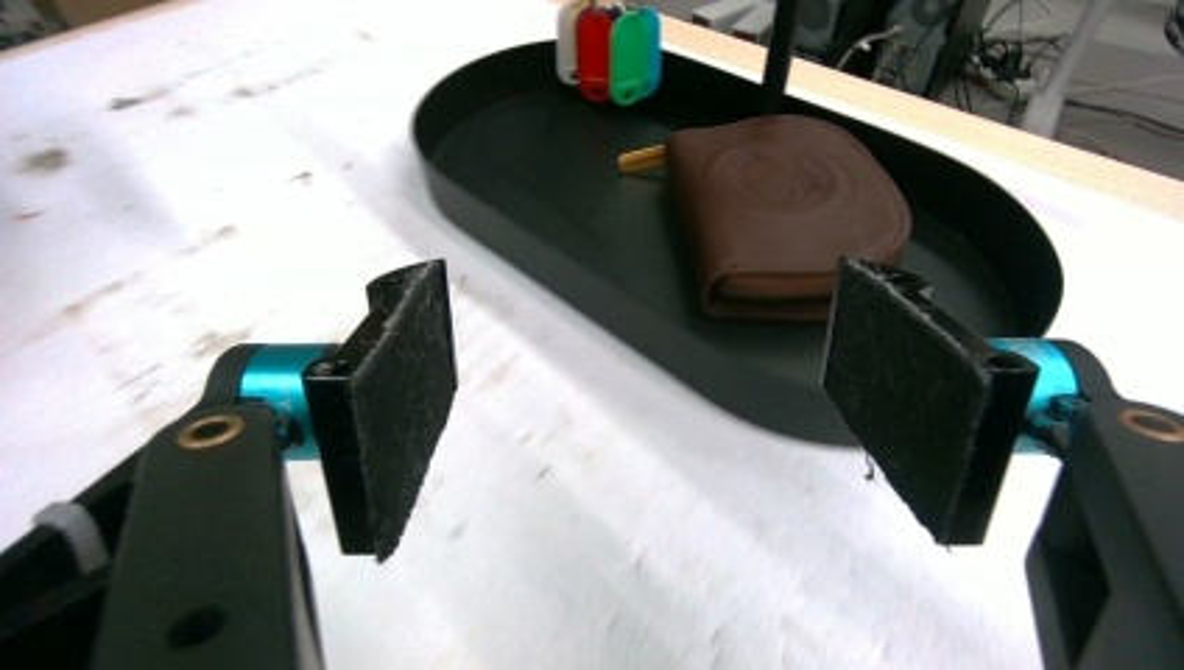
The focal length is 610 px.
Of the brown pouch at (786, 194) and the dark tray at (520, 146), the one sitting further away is the dark tray.
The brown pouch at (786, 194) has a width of 3 inches.
